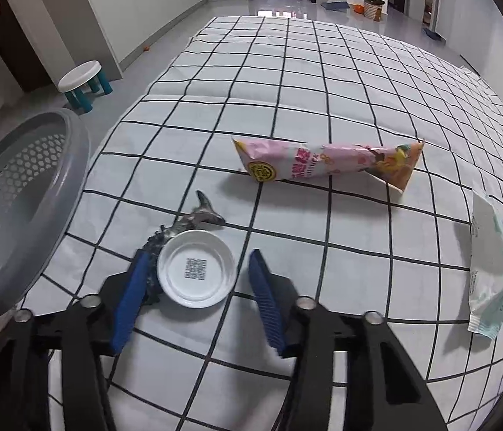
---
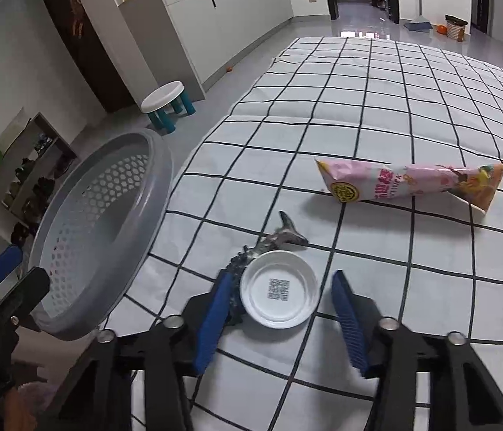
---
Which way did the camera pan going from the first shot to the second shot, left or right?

left

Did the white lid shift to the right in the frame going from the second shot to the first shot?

no

